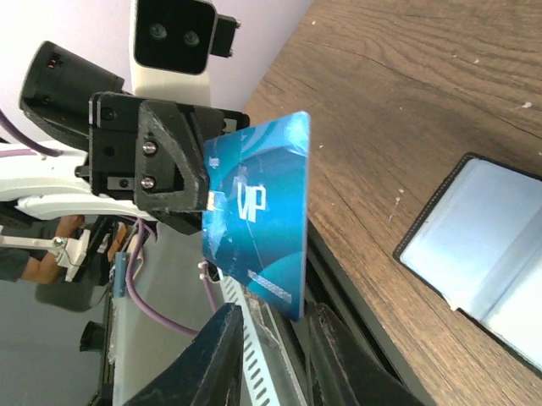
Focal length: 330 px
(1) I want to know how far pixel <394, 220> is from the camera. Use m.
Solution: Its depth is about 0.295 meters.
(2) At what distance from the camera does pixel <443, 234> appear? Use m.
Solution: Roughly 0.243 meters from the viewpoint.
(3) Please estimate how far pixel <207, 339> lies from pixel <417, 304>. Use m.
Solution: That's roughly 0.229 meters.
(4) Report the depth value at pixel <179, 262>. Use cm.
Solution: That's 61.7 centimeters.
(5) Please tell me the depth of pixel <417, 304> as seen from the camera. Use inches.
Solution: I'd estimate 10.0 inches.
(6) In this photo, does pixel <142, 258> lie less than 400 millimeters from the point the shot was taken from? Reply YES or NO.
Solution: NO.
